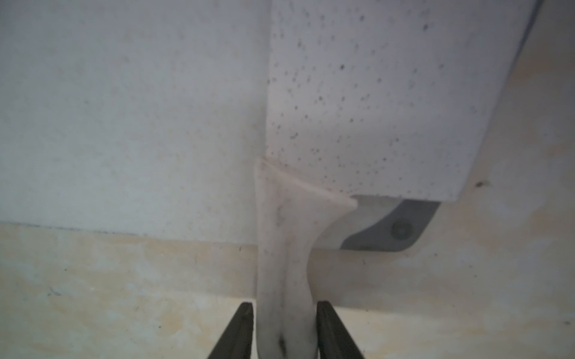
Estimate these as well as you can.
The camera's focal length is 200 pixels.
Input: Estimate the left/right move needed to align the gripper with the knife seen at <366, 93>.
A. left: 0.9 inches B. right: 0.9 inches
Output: B.
